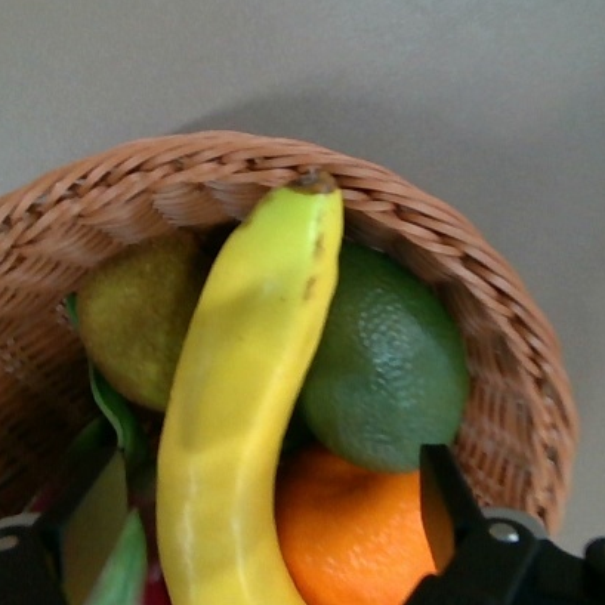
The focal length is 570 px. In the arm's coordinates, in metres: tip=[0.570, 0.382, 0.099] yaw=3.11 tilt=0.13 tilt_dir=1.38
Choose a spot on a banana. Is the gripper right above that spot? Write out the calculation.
Banana: at (240, 400)
Going straight down, the gripper lands at: (274, 444)
Gap right in the image ≈ -0.009 m
Gap up in the image ≈ 0.018 m
Image right, in the arm's axes = (cos(yaw), sin(yaw)) = (cos(3.11), sin(3.11)) = (-1.000, 0.032)
Image up, in the arm's axes = (-sin(yaw), cos(yaw)) = (-0.032, -1.000)
Move = gap right × image right + gap up × image up = -0.009 × (-1.000, 0.032) + 0.018 × (-0.032, -1.000) = (0.008, -0.018) m
Goal = tip + move = (0.570, 0.382) + (0.008, -0.018) = (0.578, 0.364) m
Length of the move = √(0.008² + (-0.018)²) = 0.01970 m
Lined up (within 0.02 m)? 0.01970 < 0.02, so yes
